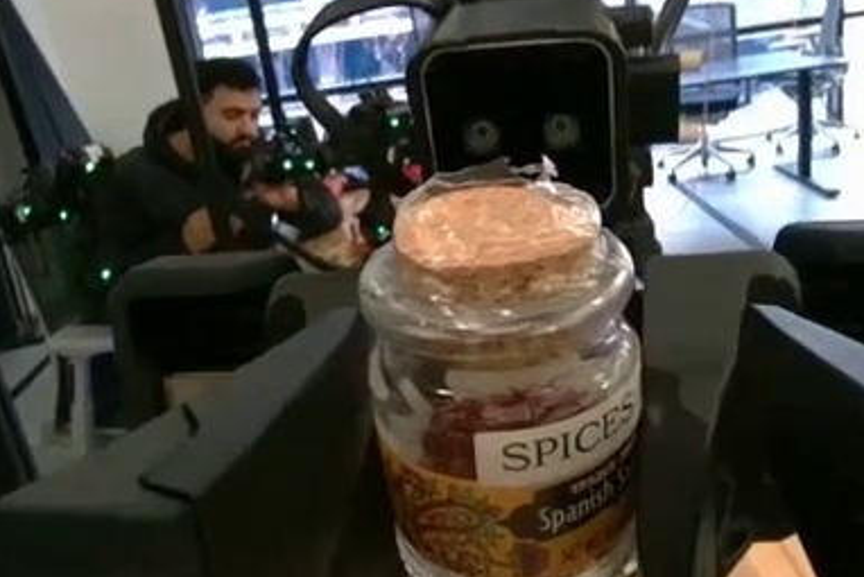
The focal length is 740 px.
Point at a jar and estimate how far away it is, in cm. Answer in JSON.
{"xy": [496, 286], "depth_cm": 8.5}
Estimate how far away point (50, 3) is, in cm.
295.8
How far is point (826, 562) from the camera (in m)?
0.09
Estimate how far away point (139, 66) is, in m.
3.02
